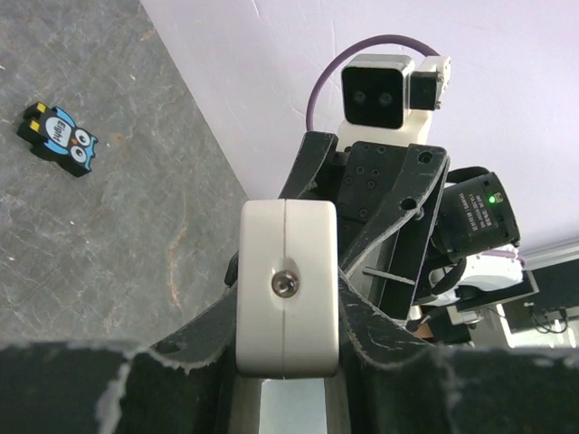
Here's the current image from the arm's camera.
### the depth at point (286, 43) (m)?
0.679 m.

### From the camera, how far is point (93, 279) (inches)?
15.3 in.

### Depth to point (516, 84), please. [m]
0.657 m.

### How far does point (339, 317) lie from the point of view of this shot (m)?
0.090 m.

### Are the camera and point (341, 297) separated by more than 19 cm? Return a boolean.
False

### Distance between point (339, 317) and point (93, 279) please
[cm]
36.5 cm.

